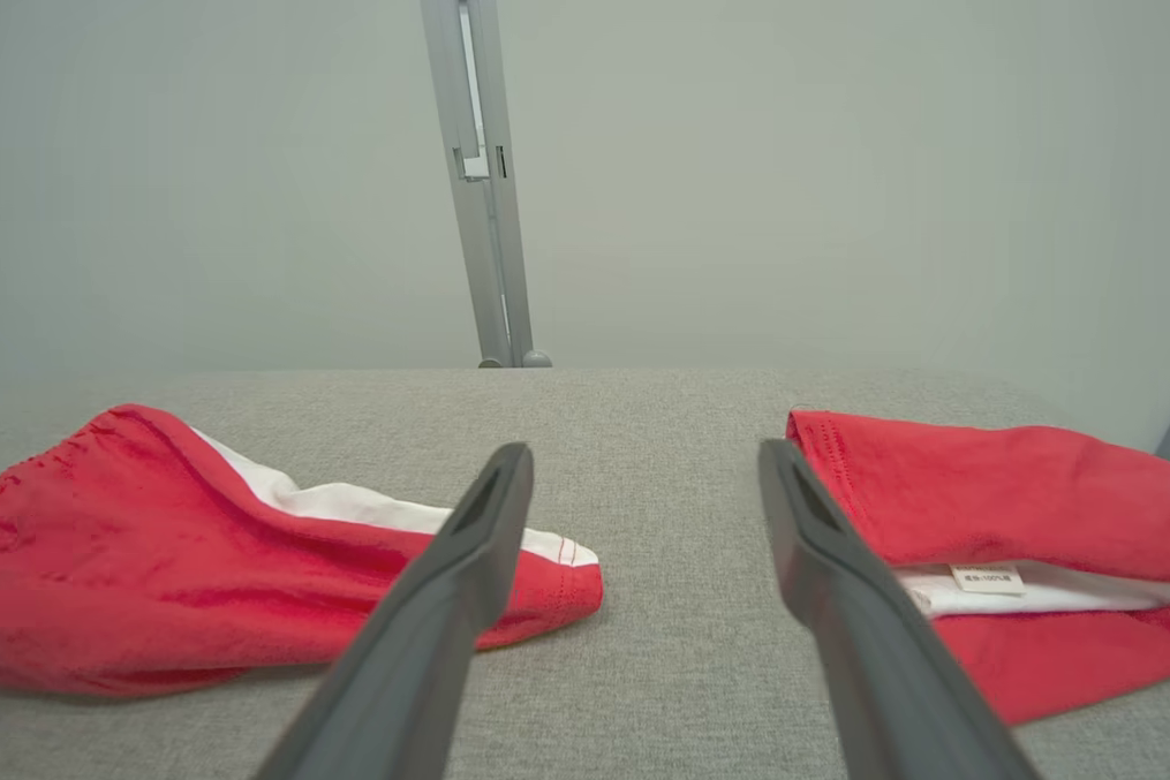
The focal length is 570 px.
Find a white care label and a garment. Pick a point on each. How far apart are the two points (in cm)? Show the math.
White care label: pixel (976, 577), depth ~ 22.8 cm
Garment: pixel (142, 568), depth ~ 23.3 cm
Difference in the image plane ~ 34.5 cm
Depth difference = 23.3 - 22.8 = 0.5 cm
Distance = sqrt(difference in the image plane**2 + depth difference**2) = sqrt(34.5**2 + 0.5**2) = 34.5 cm
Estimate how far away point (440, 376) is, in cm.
46.1
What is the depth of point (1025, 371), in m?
0.77
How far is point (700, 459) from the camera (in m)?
0.34
